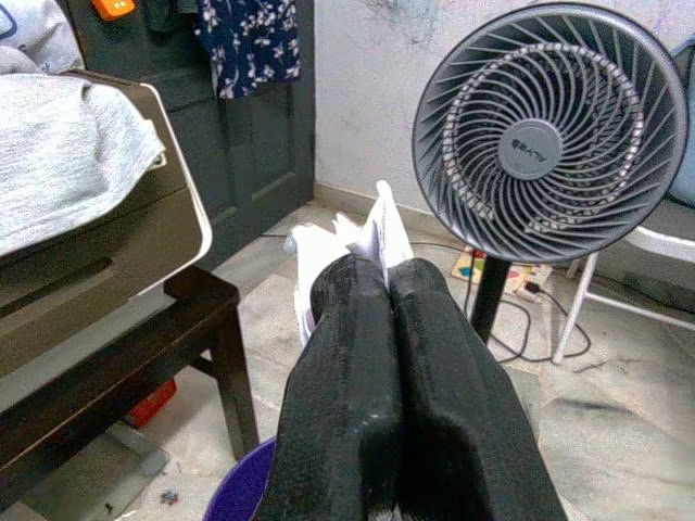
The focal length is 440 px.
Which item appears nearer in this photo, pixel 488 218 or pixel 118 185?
pixel 118 185

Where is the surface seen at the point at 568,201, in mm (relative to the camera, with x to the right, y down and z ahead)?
(229, -59, 458)

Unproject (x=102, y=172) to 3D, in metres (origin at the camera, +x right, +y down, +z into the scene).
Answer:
(-0.215, -0.076, 0.387)

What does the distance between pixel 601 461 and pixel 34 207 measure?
3.371 feet

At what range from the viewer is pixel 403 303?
0.256ft

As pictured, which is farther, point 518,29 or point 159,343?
point 159,343

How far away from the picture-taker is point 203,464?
859mm

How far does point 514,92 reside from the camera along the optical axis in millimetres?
445

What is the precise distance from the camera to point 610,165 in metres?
0.428

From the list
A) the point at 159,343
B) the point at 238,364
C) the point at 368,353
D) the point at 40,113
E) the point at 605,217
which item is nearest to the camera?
the point at 368,353

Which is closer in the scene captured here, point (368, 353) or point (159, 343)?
point (368, 353)

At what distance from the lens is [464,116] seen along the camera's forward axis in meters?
0.477

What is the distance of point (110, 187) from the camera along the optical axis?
391 millimetres

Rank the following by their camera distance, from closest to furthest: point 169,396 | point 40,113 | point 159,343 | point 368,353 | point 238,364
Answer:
point 368,353 → point 40,113 → point 159,343 → point 238,364 → point 169,396

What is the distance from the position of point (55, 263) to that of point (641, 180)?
1.787 feet

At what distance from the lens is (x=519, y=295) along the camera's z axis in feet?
4.175

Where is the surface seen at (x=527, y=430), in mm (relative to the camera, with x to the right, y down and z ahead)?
(25, 24, 61)

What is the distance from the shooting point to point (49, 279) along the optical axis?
15.44 inches

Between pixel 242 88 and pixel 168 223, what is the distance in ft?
2.170

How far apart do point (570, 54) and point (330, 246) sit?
421 mm

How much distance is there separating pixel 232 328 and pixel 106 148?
337 mm

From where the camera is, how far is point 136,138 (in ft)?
1.361

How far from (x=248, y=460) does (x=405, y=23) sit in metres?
1.225
